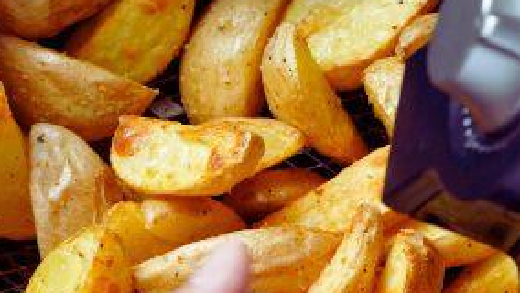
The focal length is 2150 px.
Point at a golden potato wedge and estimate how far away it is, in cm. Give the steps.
Pixel: (268, 262)
Edge pixels: (134, 273), (334, 251)
Size in the image = √((334 − 134)² + (273 − 251)²) = 201 px
True size ≈ 5.9 cm
Depth = focal length × true size / size in the image = 2150 × 5.9 / 201 = 63.1 cm
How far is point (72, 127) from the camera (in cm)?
67.2
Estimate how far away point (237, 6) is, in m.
0.680
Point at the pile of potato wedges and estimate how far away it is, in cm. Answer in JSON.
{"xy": [163, 196], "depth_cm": 64.4}
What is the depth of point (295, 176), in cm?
66.4
